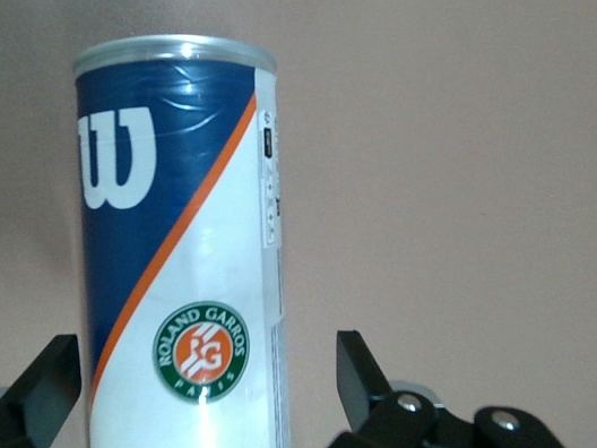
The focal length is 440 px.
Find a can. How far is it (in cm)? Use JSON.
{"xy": [179, 248], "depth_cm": 11.8}
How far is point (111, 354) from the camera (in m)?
0.120
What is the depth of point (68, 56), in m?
0.194
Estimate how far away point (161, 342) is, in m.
0.117
